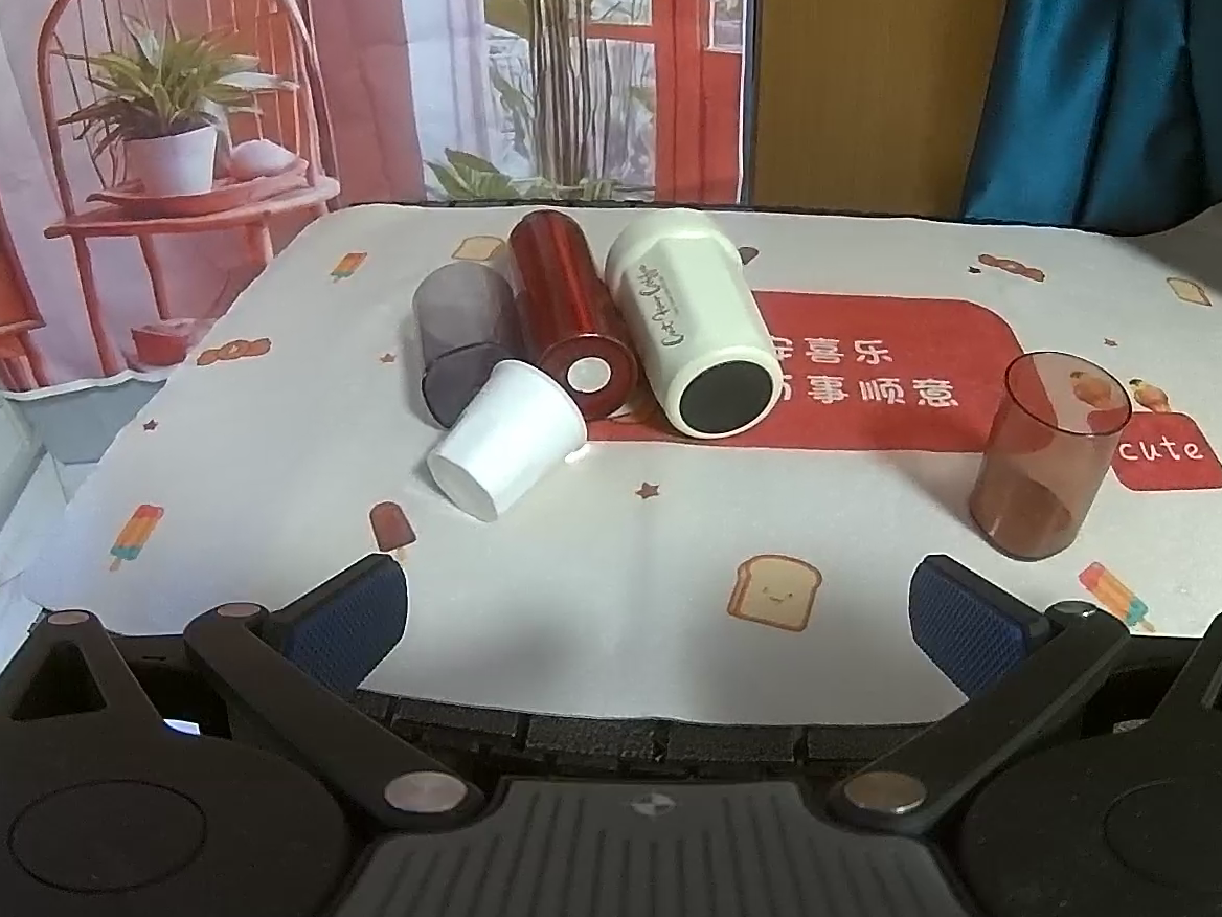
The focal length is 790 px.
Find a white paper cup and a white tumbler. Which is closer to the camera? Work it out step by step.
White paper cup: at (520, 429), depth ≈ 39.3 cm
White tumbler: at (671, 269), depth ≈ 46.3 cm
Compare the depths: 39.3 < 46.3
Answer: white paper cup
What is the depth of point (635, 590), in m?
0.369
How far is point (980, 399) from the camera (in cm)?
48.5
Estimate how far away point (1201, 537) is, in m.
0.376
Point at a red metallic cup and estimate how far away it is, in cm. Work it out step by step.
Pixel: (572, 326)
Edge pixels: (525, 333), (610, 296)
Apparent size = sqrt((610 - 525)^2 + (333 - 296)^2) = 93 px
Physical size ≈ 5.9 cm
Distance = focal length * physical size / apparent size = 790 * 5.9 / 93 = 50.1 cm
